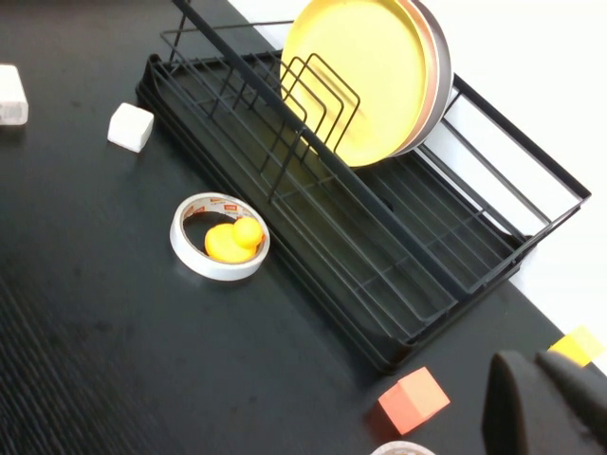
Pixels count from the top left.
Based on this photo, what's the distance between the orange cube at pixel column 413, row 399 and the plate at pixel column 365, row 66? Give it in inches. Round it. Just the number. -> 15
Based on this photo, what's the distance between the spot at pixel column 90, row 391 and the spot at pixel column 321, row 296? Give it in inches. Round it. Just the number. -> 9
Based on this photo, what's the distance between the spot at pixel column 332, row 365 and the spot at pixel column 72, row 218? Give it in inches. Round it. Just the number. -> 10
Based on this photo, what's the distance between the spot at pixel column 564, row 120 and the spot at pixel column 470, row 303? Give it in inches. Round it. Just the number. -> 9
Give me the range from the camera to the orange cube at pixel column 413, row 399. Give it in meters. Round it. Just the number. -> 0.49
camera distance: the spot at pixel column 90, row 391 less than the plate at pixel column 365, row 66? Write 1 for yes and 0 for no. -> 1
